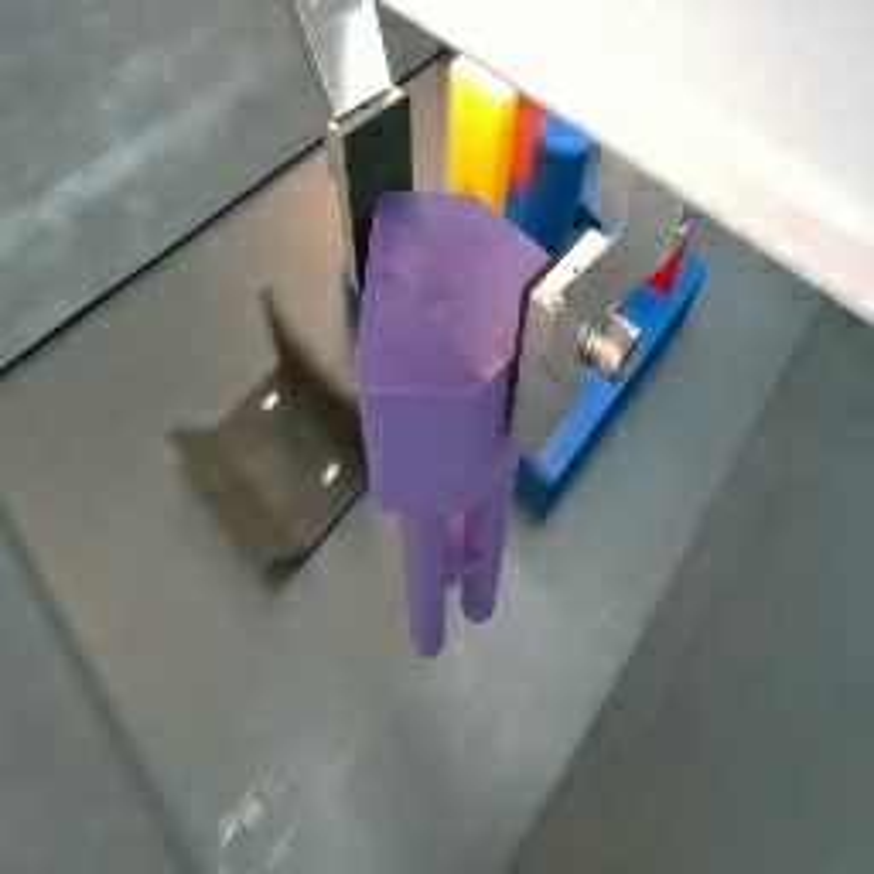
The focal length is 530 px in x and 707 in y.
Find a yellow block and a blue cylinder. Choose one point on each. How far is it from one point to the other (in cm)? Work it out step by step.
Yellow block: pixel (479, 117), depth ≈ 41.3 cm
Blue cylinder: pixel (561, 151), depth ≈ 36.9 cm
Gap across the image ≈ 6.5 cm
Depth gap = 41.3 - 36.9 = 4.4 cm
Total distance = sqrt(gap across the image^2 + depth gap^2) = sqrt(6.5^2 + 4.4^2) = 7.8 cm
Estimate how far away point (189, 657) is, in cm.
36.9
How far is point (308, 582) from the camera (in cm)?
39.4
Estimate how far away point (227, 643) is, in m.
0.373
